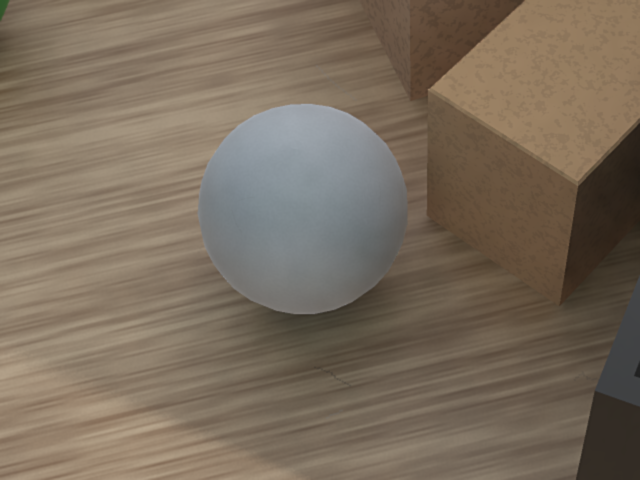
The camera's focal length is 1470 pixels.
From the lens, the spot at [19, 286] is about 497 millimeters away.
The spot at [412, 30] and the ball seen at [303, 208] differ in depth, and the closer of them is the ball seen at [303, 208].
From the lens, the spot at [398, 290] is about 488 millimeters away.
From the look of it, the spot at [61, 408] is 470 millimeters from the camera.
